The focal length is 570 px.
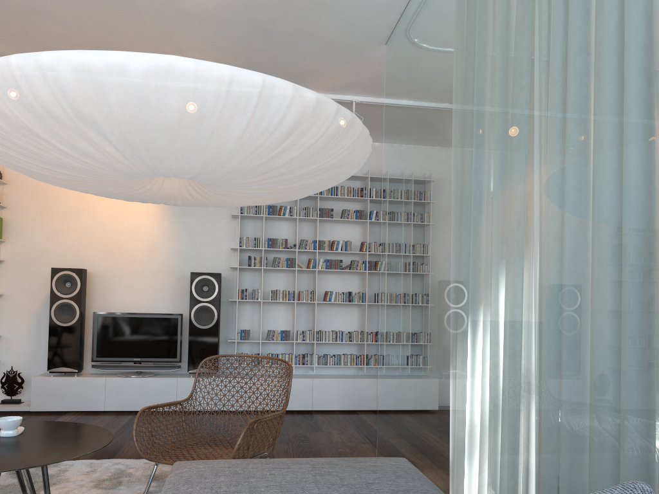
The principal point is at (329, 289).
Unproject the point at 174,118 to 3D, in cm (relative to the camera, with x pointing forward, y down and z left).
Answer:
(152, -46, 41)

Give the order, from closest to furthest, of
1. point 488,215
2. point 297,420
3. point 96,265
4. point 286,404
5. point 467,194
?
point 488,215, point 467,194, point 286,404, point 297,420, point 96,265

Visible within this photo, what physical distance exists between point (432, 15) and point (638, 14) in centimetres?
169

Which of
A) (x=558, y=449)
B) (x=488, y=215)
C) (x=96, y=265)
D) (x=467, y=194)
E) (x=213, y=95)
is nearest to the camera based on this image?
(x=213, y=95)

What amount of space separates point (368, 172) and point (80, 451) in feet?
14.3

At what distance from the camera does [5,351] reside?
5451 millimetres

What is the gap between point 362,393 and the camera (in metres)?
5.60

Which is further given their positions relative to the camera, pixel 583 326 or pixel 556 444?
pixel 556 444

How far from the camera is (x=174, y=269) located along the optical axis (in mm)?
5711

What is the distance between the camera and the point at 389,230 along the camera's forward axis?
355 cm

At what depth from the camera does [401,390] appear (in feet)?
10.4

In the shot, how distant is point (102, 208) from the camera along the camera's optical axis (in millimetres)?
5620

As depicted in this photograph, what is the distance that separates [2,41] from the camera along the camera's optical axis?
12.8 feet

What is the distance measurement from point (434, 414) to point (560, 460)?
3.46 ft

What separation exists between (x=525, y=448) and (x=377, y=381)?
3861mm

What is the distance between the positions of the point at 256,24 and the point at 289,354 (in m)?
3.12

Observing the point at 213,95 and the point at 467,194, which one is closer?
the point at 213,95

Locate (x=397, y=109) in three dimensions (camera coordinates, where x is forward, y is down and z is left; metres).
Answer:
(3.45, -1.09, -0.41)

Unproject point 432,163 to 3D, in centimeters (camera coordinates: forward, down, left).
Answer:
(276, -61, -50)

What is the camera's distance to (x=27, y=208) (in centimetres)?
551

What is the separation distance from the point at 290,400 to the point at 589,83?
14.5 feet

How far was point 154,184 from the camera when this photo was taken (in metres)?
2.19

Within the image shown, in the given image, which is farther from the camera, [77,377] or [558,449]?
[77,377]
